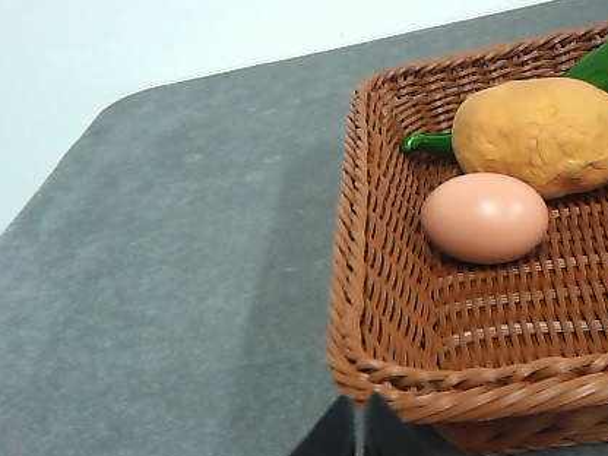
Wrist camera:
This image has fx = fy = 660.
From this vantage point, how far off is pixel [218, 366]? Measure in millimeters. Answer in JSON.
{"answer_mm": 322}
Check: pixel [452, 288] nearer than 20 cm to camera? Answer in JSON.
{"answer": false}
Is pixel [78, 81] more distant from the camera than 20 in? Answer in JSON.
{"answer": true}
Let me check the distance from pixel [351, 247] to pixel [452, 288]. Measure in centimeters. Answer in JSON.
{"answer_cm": 6.9}
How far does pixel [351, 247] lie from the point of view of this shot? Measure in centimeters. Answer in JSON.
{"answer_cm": 26.7}
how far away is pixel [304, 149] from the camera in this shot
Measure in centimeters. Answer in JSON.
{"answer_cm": 51.3}
